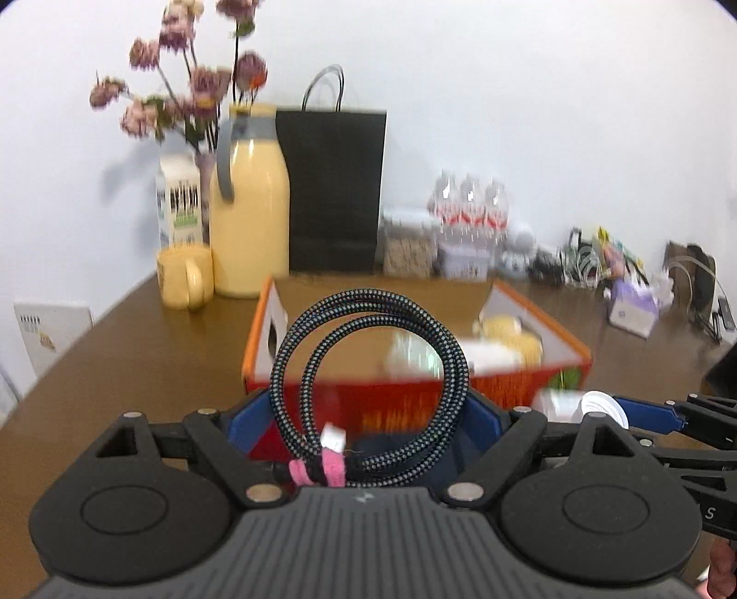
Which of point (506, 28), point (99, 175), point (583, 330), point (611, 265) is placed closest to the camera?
point (583, 330)

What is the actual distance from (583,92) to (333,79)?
2.237 feet

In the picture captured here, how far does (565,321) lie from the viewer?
0.562m

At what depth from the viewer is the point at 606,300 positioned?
69.8 centimetres

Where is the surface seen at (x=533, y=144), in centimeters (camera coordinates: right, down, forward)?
(42.5, -41.7, 73.0)

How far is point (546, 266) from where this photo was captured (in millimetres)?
784

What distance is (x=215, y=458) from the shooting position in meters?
0.070

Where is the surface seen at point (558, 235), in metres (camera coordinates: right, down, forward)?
(0.534, -0.202, 0.837)

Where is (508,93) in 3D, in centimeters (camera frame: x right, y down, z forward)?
(35.0, -52.8, 67.4)

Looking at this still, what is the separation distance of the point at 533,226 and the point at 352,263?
0.505 m

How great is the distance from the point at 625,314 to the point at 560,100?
57.9cm

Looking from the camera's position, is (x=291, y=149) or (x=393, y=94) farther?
(x=393, y=94)

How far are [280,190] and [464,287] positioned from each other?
0.329 meters

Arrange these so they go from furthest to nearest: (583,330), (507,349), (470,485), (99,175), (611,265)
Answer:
(611,265) → (99,175) → (583,330) → (507,349) → (470,485)

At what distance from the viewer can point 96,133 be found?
0.598 metres

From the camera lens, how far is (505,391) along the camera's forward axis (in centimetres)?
28.3

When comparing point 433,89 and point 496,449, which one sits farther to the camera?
point 433,89

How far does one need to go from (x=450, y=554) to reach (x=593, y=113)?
3.537ft

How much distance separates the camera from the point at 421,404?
0.888 ft

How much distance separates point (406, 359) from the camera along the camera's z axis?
0.311m

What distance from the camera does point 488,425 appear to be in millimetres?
109

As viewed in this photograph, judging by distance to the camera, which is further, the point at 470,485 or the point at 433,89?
the point at 433,89

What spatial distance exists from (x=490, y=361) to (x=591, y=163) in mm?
816
